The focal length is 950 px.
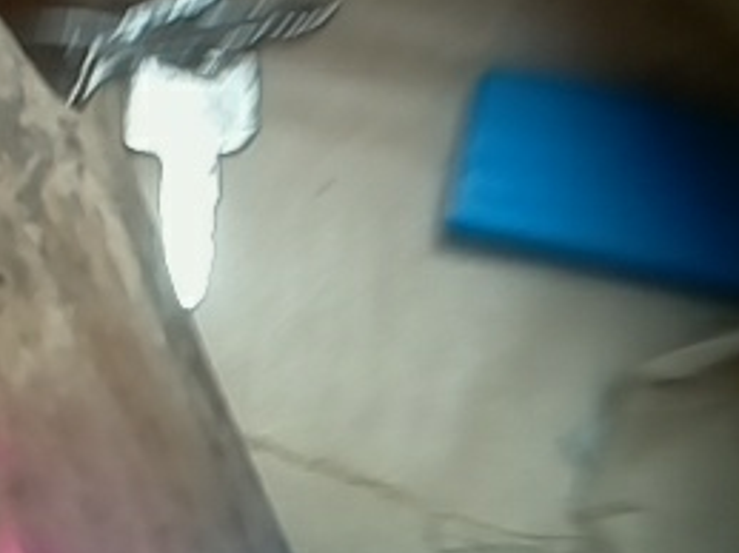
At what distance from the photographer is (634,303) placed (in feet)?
0.688

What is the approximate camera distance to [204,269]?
19.7 cm

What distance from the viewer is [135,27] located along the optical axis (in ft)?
0.670

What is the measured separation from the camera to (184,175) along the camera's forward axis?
20.0 centimetres

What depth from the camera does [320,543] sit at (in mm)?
189

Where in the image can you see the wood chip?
[87,486]
